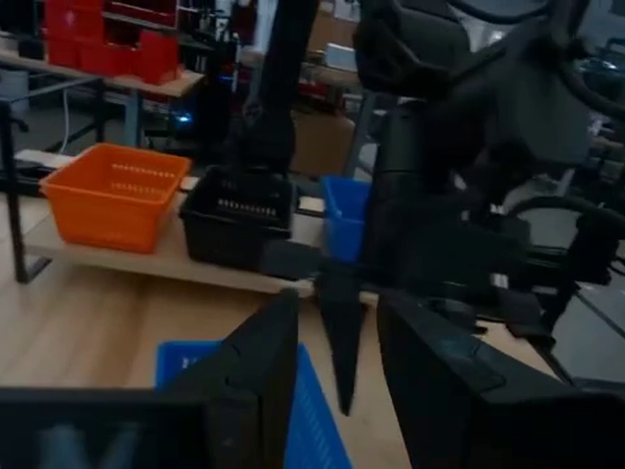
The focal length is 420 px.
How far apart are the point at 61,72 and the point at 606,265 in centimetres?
208.1

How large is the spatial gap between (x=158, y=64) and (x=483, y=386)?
2.167 meters

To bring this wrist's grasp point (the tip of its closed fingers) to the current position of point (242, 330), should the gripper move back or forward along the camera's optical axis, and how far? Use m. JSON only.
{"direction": "back", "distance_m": 0.030}

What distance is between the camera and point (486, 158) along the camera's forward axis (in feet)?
0.762

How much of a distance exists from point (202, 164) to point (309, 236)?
2.911 meters

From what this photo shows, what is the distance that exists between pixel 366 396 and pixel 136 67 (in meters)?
1.982

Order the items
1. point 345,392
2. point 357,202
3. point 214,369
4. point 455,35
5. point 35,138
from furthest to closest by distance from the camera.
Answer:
point 35,138, point 357,202, point 455,35, point 345,392, point 214,369

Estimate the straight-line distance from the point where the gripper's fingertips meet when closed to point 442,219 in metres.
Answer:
0.154

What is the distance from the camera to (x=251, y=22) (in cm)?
218.0

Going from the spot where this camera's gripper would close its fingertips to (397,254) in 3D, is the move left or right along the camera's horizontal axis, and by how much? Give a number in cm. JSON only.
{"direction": "right", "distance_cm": 4.4}

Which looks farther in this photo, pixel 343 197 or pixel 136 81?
pixel 136 81

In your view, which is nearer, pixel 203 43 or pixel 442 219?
pixel 442 219

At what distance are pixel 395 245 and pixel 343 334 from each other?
0.209 feet

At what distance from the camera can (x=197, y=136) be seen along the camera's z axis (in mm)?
3335

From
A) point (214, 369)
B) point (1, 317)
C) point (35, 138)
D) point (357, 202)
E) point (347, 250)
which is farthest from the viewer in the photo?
point (35, 138)

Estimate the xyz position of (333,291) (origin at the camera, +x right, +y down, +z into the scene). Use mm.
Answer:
(13, 34, 256)

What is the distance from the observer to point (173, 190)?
0.441 metres

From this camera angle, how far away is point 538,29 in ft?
0.728

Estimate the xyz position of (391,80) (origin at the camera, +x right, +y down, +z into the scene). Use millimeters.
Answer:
(50, -98, 270)

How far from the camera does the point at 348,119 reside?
98.74 inches

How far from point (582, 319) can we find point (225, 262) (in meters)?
2.771

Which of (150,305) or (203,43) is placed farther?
(203,43)

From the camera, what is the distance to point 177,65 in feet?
7.179

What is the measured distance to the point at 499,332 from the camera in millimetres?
540

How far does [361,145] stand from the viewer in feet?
8.146

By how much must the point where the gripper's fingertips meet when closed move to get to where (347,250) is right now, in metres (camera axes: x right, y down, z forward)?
(0.030, -0.002, 0.362)

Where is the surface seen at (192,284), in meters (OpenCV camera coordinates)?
(-0.138, 0.058, 0.480)
